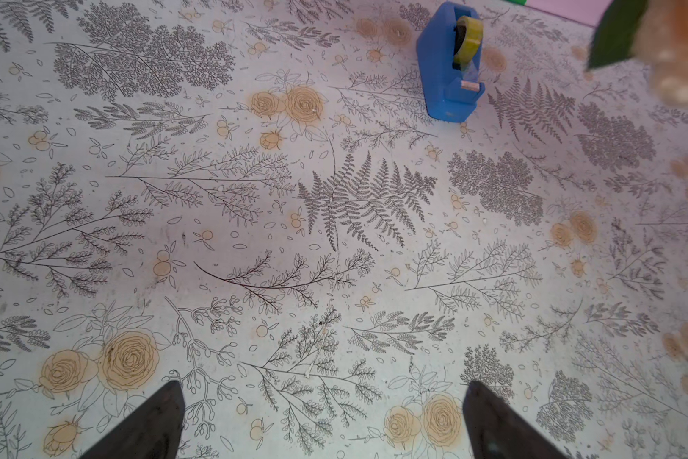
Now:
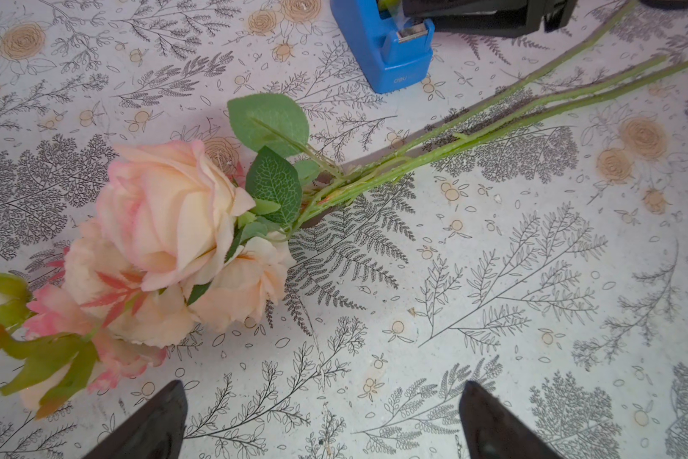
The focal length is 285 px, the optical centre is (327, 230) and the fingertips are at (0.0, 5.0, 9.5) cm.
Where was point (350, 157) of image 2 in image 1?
[398, 148]
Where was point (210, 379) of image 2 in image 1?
[255, 248]
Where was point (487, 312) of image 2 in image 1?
[455, 288]
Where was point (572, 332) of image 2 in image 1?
[503, 324]
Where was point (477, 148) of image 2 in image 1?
[482, 183]
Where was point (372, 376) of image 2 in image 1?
[368, 295]
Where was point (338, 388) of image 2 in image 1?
[343, 293]
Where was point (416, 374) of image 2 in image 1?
[398, 307]
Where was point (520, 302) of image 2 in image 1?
[478, 292]
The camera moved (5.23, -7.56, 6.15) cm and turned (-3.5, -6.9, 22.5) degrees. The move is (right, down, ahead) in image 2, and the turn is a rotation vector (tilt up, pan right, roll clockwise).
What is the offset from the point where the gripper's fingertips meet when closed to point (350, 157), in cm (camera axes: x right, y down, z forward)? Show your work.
Match in image 1: (398, 148)
Lens distortion: small
Without the rotation = (398, 148) rotated by (3.5, 6.9, -22.5) degrees = (394, 97)
Parallax in y = 97 - 157 = -60 px
Pixels from centre = 97 - 230 = -133 px
Depth = (focal length * move down - pixels from centre * move ahead) / parallax = (285 * (-7.56) - (-133) * 6.15) / (-60) = (-2154.6 - (-817.95)) / (-60) = -1336.65 / (-60) = 22.3 cm
Right of the camera: about 1.8 cm
Down from the camera: about -5.3 cm
Offset = (right, down, depth) - fingertips = (1.8, -5.3, 22.3) - (0.0, 5.0, 9.5) = (1.8, -10.3, 12.8) cm
Is that point where the fingertips would close? no
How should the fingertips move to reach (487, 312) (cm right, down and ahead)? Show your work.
Match in image 1: (455, 288)
Lens distortion: small
Without the rotation = (455, 288) rotated by (3.5, 6.9, -22.5) degrees = (507, 210)
Parallax in y = 210 - 312 = -102 px
Pixels from centre = 210 - 230 = -20 px
Depth = (focal length * move down - pixels from centre * move ahead) / parallax = (285 * (-7.56) - (-20) * 6.15) / (-102) = (-2154.6 - (-123)) / (-102) = -2031.6 / (-102) = 19.9 cm
Right of the camera: about 11.2 cm
Down from the camera: about 5.4 cm
Offset = (right, down, depth) - fingertips = (11.2, 5.4, 19.9) - (0.0, 5.0, 9.5) = (11.2, 0.4, 10.4) cm
Is that point where the fingertips would close? no
